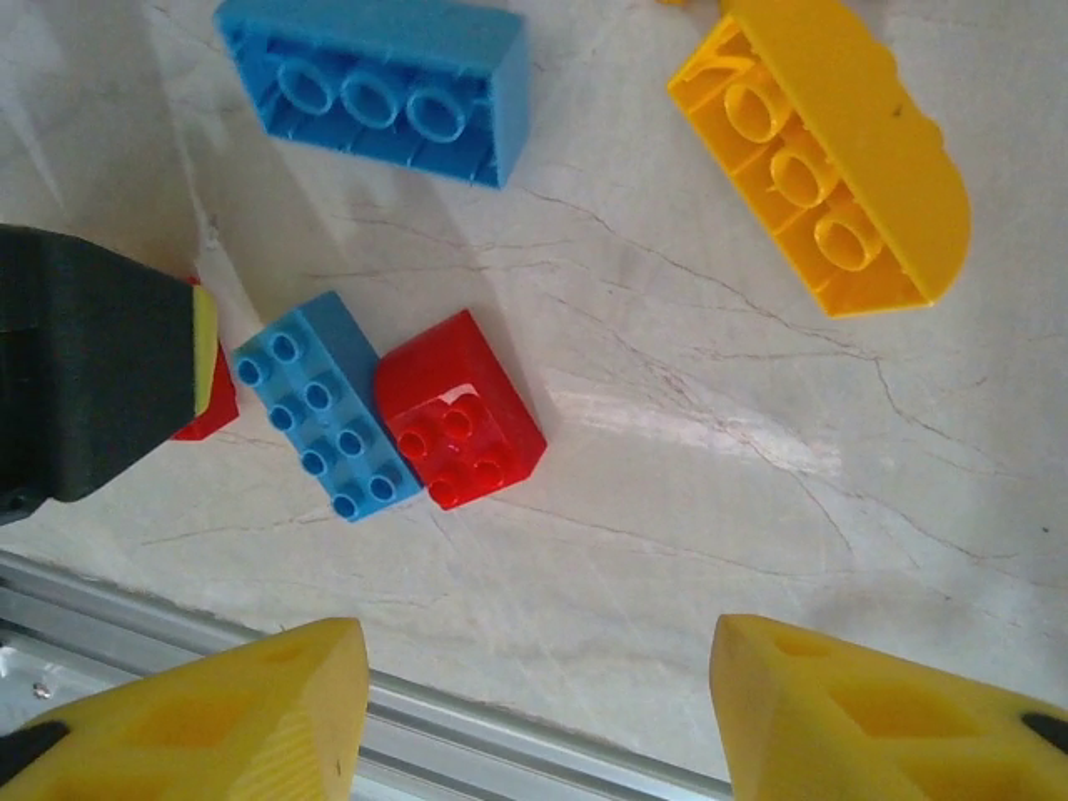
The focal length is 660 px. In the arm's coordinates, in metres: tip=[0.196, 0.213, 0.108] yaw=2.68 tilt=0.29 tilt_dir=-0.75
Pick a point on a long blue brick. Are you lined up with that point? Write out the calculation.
Long blue brick: at (386, 85)
Spot straight below the gripper: (633, 400)
Gap right in the image ≈ -0.049 m
Gap up in the image ≈ 0.079 m
Image right, in the arm's axes = (cos(yaw), sin(yaw)) = (cos(2.68), sin(2.68)) = (-0.895, 0.445)
Image up, in the arm's axes = (-sin(yaw), cos(yaw)) = (-0.445, -0.895)
Move = gap right × image right + gap up × image up = -0.049 × (-0.895, 0.445) + 0.079 × (-0.445, -0.895) = (0.009, -0.093) m
Target = tip + move = (0.196, 0.213) + (0.009, -0.093) = (0.205, 0.120) m
Length of the move = √(0.009² + (-0.093)²) = 0.093 m
Lined up (within 0.02 m)? 0.093 ≥ 0.02, so no
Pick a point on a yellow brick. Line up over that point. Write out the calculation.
Yellow brick: at (826, 159)
Spot straight below the gripper: (633, 400)
Gap right in the image ≈ 0.038 m
Gap up in the image ≈ 0.063 m
Image right, in the arm's axes = (cos(yaw), sin(yaw)) = (cos(2.68), sin(2.68)) = (-0.895, 0.445)
Image up, in the arm's axes = (-sin(yaw), cos(yaw)) = (-0.445, -0.895)
Move = gap right × image right + gap up × image up = 0.038 × (-0.895, 0.445) + 0.063 × (-0.445, -0.895) = (-0.062, -0.039) m
Target = tip + move = (0.196, 0.213) + (-0.062, -0.039) = (0.134, 0.174) m
Length of the move = √((-0.062)² + (-0.039)²) = 0.073 m
Lined up to begin with (within 0.02 m)? 0.073 ≥ 0.02, so no
